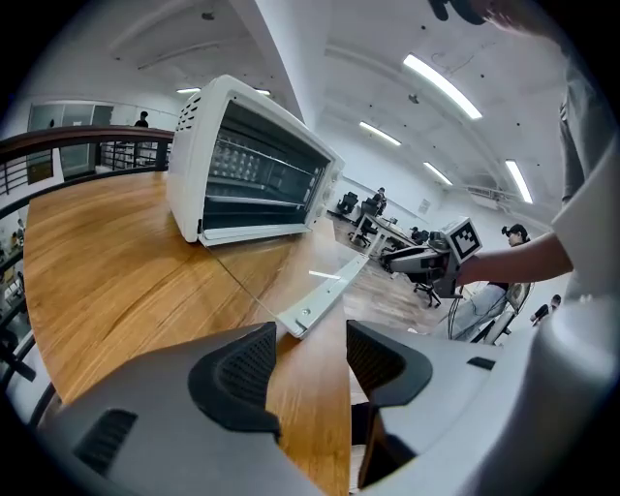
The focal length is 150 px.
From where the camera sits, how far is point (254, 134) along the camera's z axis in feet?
0.875

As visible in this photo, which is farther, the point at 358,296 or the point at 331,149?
the point at 358,296

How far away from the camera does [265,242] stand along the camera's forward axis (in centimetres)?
34.5

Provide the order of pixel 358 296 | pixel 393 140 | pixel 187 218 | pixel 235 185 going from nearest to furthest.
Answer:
pixel 187 218
pixel 235 185
pixel 358 296
pixel 393 140

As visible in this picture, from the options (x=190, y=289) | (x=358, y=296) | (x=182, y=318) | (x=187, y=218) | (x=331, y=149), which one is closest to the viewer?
(x=182, y=318)

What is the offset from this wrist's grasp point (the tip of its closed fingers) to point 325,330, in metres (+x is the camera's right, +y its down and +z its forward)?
(0.017, 0.064, 0.091)

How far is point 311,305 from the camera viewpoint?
0.541 feet

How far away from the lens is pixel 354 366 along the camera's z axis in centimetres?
7.8

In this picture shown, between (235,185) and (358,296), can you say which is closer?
(235,185)

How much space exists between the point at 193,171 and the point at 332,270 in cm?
33.4

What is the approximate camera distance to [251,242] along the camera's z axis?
0.320 metres

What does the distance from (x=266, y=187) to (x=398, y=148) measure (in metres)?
5.499

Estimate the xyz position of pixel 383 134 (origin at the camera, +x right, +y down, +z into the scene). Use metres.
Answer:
(2.016, -3.189, 3.124)

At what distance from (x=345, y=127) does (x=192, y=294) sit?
556.4cm

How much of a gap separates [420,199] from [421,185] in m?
0.495

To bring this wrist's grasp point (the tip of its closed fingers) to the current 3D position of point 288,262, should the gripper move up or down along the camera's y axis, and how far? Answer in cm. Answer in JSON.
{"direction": "up", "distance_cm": 3.0}

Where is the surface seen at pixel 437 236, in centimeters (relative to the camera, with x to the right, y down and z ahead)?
(28.4, -3.2, 26.4)

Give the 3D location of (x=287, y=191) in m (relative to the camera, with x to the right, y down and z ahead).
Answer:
(-0.076, -0.211, 0.492)

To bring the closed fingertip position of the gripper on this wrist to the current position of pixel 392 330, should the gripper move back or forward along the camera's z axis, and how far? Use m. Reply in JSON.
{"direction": "back", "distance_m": 0.043}

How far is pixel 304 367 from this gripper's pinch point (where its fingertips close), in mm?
87

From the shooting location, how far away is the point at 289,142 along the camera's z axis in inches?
11.98

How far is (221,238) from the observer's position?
0.243 m

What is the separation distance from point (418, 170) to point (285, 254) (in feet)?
19.799

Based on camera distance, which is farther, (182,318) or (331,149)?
(331,149)

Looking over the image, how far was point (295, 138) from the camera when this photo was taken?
0.870 ft

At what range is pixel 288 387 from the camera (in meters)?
0.117

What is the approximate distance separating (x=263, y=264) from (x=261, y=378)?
0.720 ft
